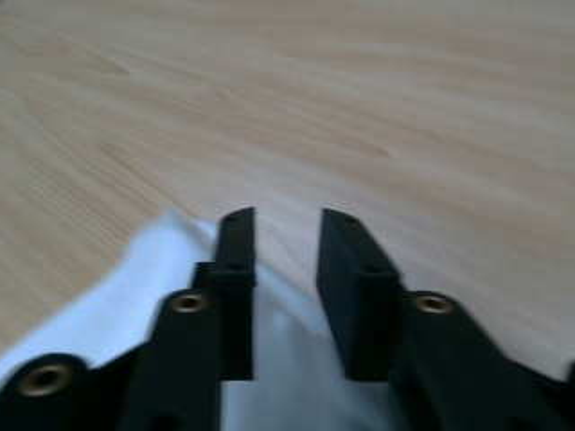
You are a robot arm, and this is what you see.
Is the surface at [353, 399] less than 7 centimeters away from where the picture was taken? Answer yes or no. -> no
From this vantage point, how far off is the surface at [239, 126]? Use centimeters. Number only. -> 20.4
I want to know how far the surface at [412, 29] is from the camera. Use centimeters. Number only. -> 22.6
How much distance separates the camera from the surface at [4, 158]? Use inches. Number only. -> 8.6
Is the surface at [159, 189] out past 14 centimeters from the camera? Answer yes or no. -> yes
